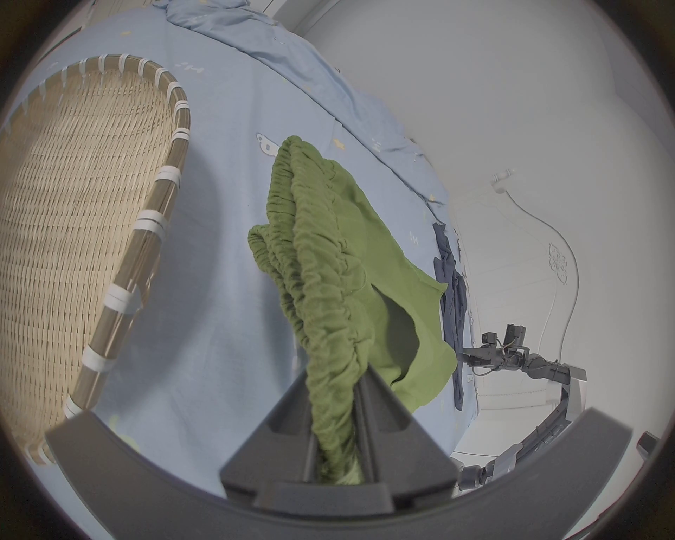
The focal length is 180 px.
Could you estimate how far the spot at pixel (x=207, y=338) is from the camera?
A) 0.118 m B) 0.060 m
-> A
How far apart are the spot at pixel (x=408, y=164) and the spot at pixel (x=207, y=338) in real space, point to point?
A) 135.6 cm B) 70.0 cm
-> B
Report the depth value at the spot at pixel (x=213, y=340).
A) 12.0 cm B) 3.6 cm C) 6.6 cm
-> A
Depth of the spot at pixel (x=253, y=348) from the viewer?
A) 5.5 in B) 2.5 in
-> A
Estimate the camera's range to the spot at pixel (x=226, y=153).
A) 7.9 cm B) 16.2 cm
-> B
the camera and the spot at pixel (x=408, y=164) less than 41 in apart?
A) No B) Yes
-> B
